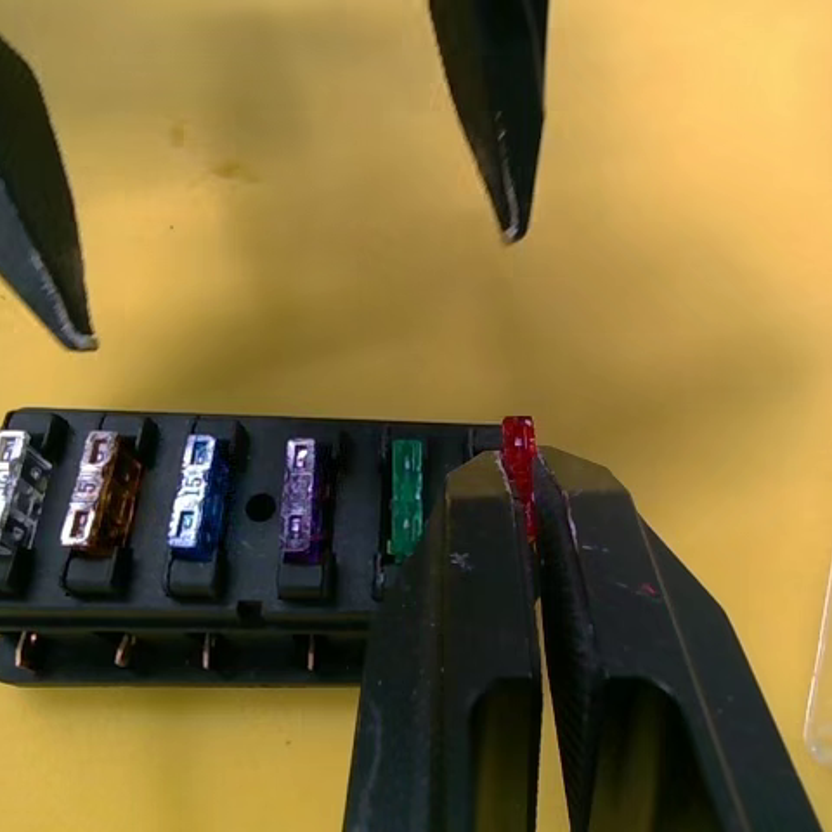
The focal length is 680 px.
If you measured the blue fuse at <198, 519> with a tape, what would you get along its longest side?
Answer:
~2.0 cm
